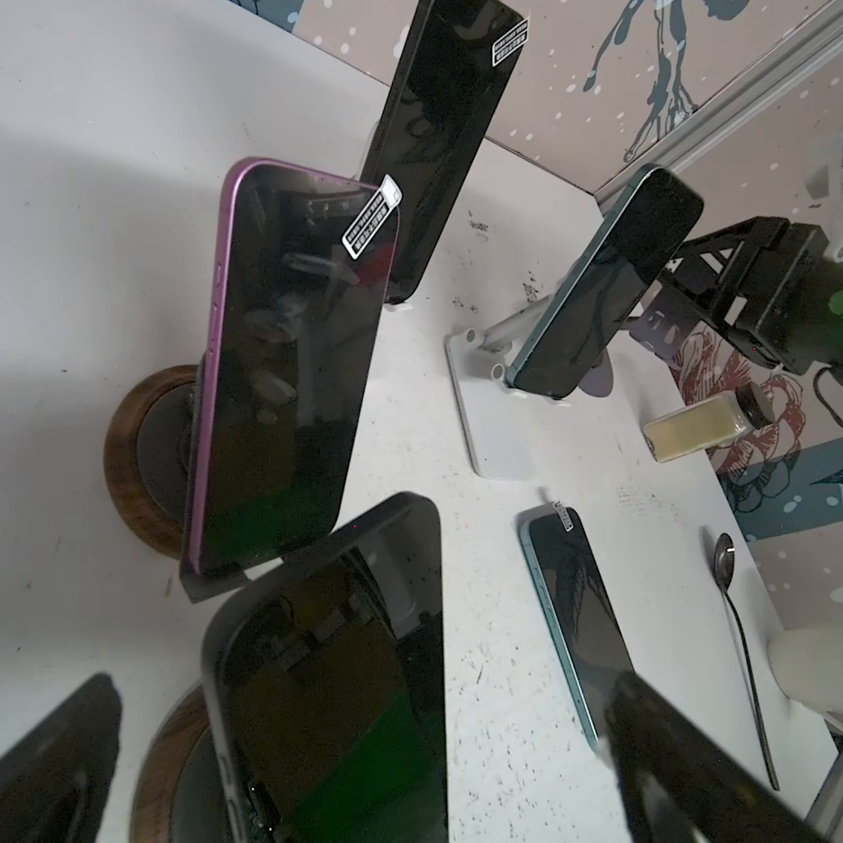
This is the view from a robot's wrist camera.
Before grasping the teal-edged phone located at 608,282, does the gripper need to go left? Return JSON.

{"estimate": false}

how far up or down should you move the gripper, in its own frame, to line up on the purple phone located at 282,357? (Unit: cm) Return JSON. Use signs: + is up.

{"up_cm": 2.3}

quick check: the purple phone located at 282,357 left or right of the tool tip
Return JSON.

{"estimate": "left"}

